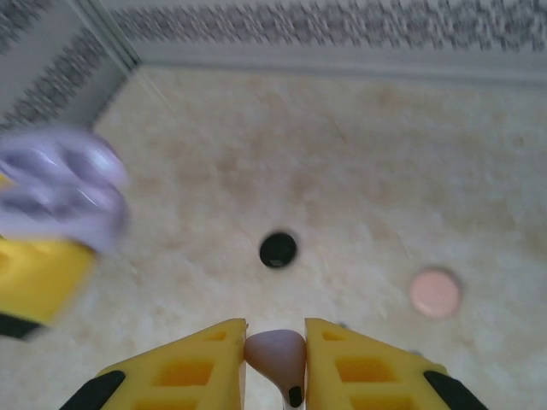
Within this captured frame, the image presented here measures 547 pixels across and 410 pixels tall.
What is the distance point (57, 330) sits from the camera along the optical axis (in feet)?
1.566

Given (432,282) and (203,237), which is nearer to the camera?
(432,282)

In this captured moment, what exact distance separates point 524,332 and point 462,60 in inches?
14.61

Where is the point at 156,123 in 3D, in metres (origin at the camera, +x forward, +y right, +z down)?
(0.638, -0.222, -0.162)

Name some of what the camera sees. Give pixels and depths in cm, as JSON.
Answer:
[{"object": "pinkish earbud", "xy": [278, 354], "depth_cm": 8.3}]

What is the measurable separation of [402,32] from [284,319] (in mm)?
433

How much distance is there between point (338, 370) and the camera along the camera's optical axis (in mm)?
69

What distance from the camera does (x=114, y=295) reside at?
18.83 inches

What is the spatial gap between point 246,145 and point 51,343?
40.5cm

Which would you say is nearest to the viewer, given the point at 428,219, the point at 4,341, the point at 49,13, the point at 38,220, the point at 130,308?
the point at 38,220

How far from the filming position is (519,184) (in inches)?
15.41

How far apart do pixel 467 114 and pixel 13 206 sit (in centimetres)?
50.8

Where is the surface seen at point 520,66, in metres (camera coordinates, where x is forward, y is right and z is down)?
(0.453, 0.337, -0.194)

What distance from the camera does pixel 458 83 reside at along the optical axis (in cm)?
48.6

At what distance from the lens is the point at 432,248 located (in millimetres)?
385

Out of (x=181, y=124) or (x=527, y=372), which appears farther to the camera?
(x=181, y=124)

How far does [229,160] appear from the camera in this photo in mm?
540

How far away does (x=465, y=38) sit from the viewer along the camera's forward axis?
0.454 metres
